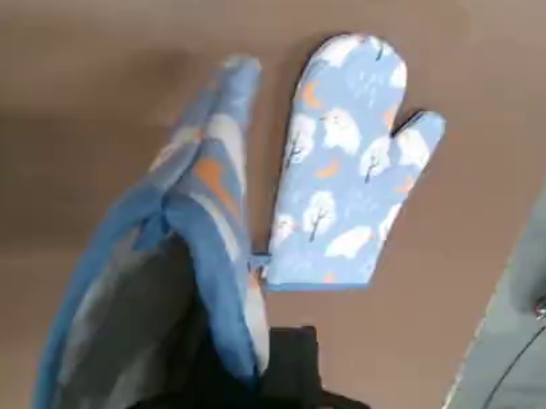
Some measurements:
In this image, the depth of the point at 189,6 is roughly 40.7 cm.
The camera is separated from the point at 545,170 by 62.2 cm.
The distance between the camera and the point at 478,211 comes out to 61.2 cm.
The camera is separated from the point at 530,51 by 53.8 cm.
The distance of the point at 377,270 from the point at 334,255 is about 8.2 cm.
